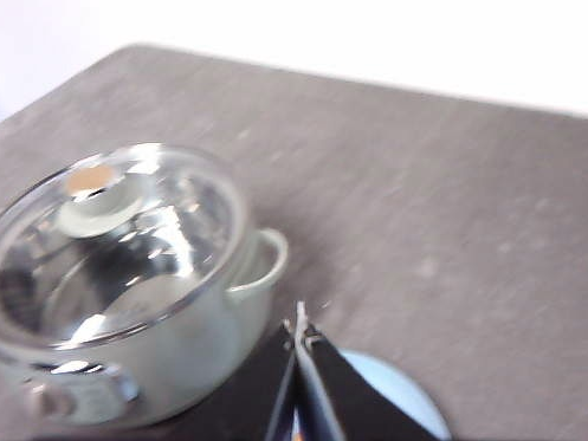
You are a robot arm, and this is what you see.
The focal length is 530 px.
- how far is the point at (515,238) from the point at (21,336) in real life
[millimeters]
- The distance is about 480 millimeters.
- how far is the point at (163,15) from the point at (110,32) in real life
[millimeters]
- The distance is about 172 millimeters.
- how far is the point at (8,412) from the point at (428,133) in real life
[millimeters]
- The distance is about 592 millimeters.
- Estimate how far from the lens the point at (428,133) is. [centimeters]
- About 73.8 centimeters from the camera.
